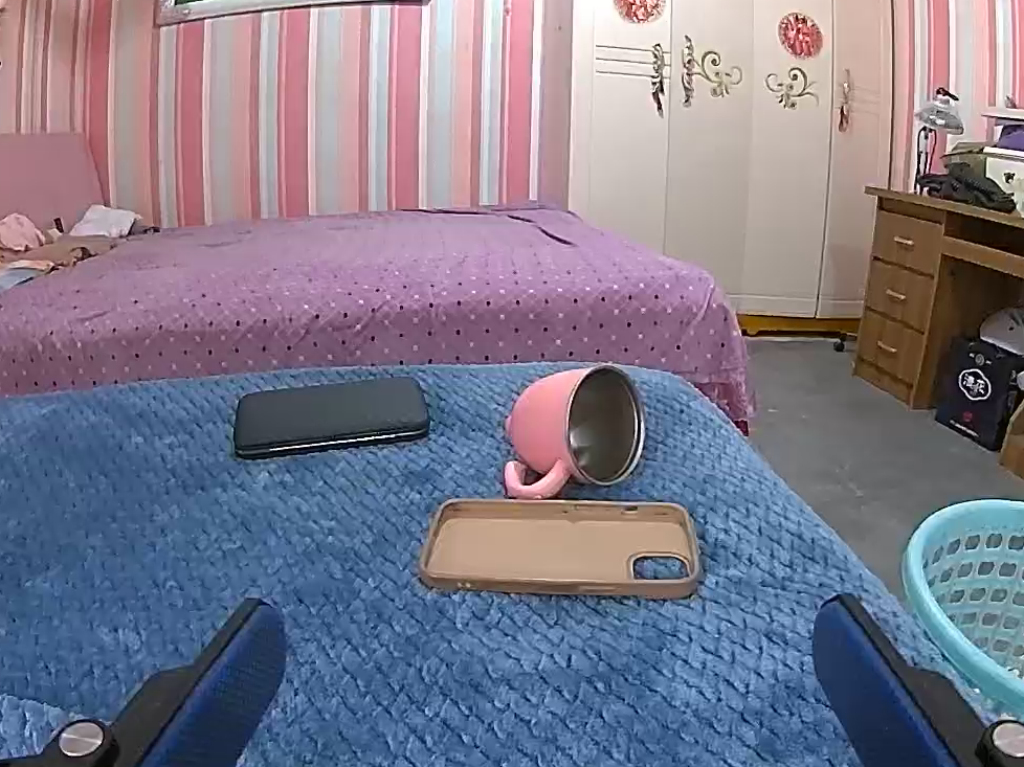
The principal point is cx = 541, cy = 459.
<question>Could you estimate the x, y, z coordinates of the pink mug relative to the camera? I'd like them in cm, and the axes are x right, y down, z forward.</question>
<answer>(3.9, -0.8, 45.1)</answer>
